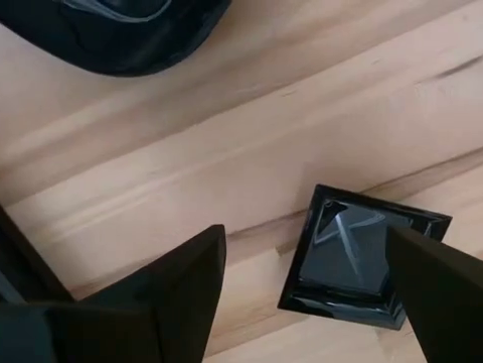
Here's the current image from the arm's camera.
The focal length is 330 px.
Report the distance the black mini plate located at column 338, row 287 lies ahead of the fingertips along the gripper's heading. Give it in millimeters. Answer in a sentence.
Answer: The black mini plate located at column 338, row 287 lies ahead of the gripper tips, along the gripper axis, by 32 millimeters.
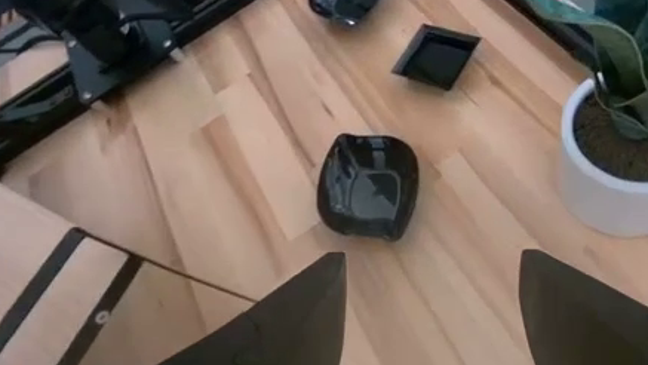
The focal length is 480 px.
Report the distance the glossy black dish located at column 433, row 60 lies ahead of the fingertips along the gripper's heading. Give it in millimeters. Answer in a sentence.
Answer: The glossy black dish located at column 433, row 60 lies ahead of the gripper tips, along the gripper axis, by 366 millimeters.
